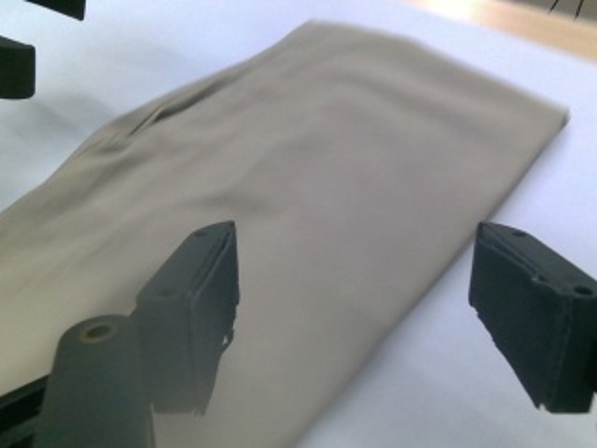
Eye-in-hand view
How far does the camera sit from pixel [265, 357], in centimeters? About 15.2 centimeters.
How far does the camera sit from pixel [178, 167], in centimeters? About 22.0 centimeters.
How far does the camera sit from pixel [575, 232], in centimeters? About 17.3 centimeters.
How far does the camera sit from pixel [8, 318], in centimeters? About 17.3 centimeters.
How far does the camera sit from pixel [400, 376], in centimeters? About 14.3 centimeters.
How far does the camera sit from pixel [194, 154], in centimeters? About 22.6 centimeters.
